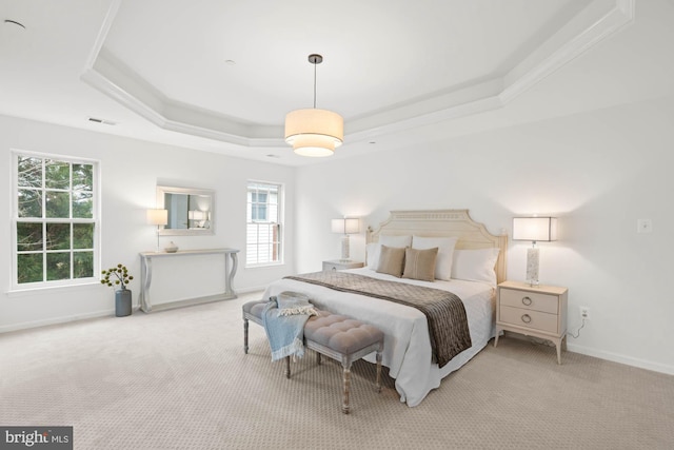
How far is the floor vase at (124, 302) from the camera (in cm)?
435.2
